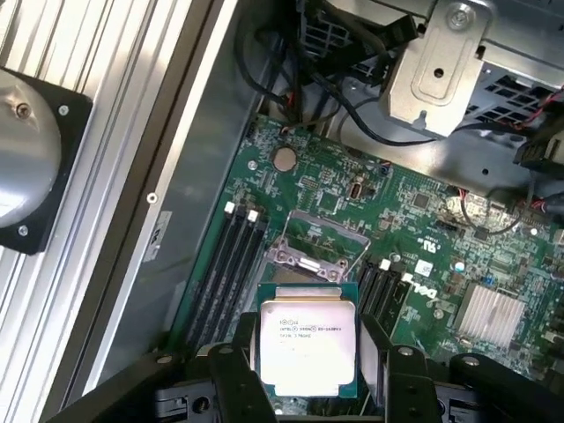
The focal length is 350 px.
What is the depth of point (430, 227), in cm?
29.7
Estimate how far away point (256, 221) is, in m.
0.290
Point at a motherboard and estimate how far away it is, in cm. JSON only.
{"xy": [415, 220], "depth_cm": 29.7}
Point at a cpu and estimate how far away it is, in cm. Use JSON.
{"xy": [308, 339], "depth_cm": 13.7}
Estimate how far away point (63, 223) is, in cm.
33.2
